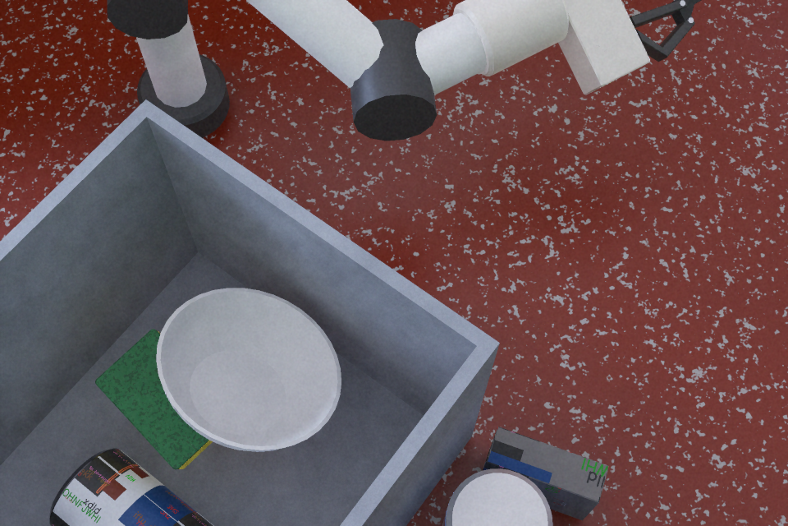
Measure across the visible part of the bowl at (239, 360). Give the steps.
Actual span ≈ 13.3 cm
Edges: (183, 305), (313, 434)
Span in the image = √((313 − 183)² + (434 − 305)²) = 183 px
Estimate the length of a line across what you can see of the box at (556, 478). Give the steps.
Actual span ≈ 8.7 cm
Edges: (487, 454), (600, 494)
Span in the image = √((600 − 487)² + (494 − 454)²) = 120 px
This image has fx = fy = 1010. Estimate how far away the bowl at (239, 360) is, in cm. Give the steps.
Depth = focal length × actual span / span in the image = 1010 × 13.3 / 183 = 73.4 cm
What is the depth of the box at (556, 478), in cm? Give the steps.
Depth = focal length × actual span / span in the image = 1010 × 8.7 / 120 = 73.2 cm
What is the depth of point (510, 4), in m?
0.756
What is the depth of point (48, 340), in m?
0.767
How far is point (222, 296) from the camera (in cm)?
75.6
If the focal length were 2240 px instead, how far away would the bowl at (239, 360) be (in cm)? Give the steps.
Depth = focal length × actual span / span in the image = 2240 × 13.3 / 183 = 162.8 cm
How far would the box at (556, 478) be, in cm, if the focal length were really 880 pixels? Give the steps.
Depth = focal length × actual span / span in the image = 880 × 8.7 / 120 = 63.8 cm
